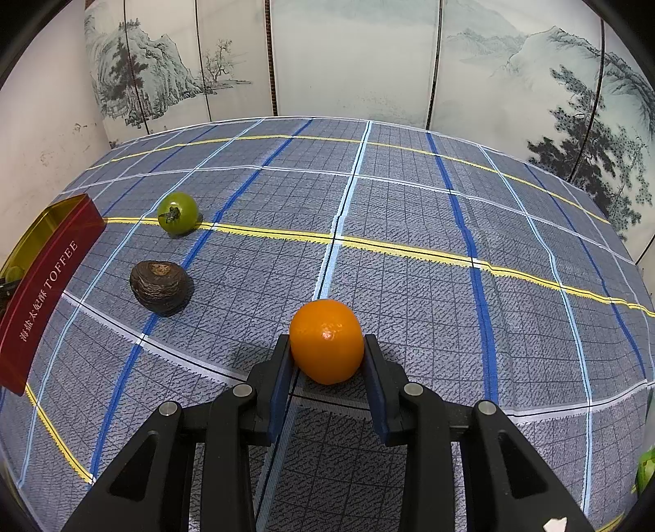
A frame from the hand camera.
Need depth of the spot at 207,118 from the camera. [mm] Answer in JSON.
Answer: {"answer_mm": 934}
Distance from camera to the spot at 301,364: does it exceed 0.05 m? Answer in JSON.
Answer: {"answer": true}
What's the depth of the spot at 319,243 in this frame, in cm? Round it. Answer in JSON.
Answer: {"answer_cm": 18}
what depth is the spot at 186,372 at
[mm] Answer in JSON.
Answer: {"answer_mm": 118}
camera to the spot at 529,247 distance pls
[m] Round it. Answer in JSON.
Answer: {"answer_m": 0.18}
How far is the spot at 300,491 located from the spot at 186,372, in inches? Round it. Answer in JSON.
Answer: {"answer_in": 3}
